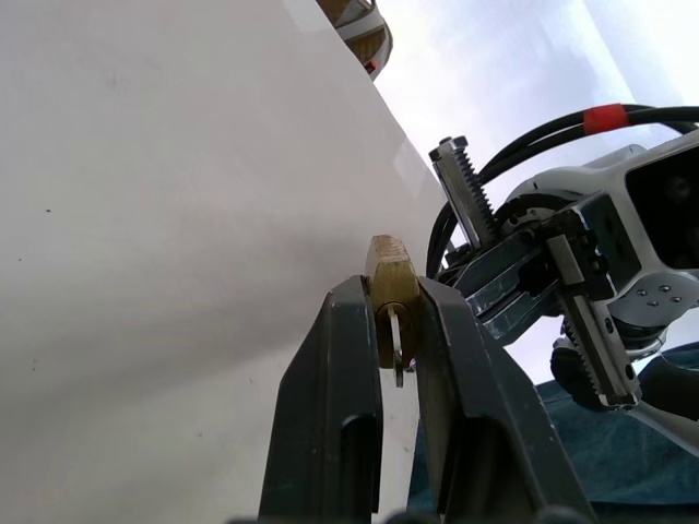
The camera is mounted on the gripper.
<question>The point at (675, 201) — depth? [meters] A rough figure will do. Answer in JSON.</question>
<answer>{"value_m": 0.14}</answer>
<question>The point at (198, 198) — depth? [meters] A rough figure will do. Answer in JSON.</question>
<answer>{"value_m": 0.24}</answer>
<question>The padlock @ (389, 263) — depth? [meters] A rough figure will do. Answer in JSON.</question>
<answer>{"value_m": 0.09}</answer>
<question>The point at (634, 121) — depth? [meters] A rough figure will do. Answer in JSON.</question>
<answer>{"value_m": 0.15}</answer>
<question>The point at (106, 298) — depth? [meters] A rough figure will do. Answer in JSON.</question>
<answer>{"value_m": 0.18}</answer>
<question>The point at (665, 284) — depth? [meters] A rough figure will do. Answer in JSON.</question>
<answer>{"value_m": 0.20}</answer>
